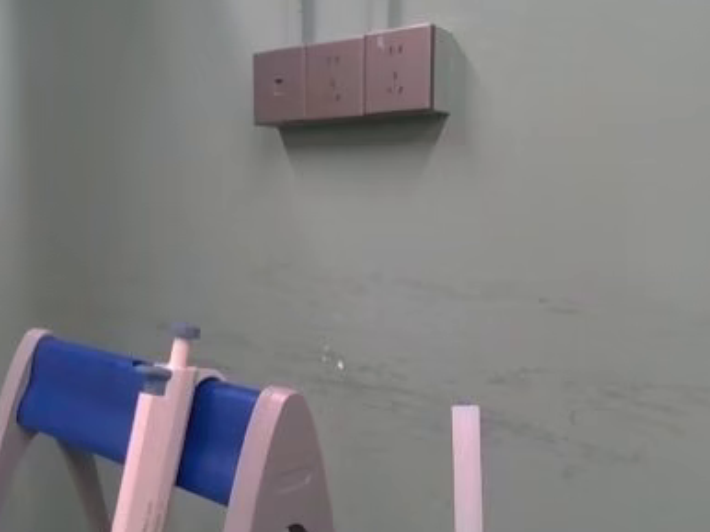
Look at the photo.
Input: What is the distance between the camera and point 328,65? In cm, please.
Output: Approx. 82 centimetres
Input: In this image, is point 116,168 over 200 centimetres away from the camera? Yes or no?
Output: No
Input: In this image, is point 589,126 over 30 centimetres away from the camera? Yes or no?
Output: Yes
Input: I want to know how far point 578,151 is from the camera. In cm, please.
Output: Approx. 68 centimetres
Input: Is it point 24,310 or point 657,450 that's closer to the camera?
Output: Point 657,450
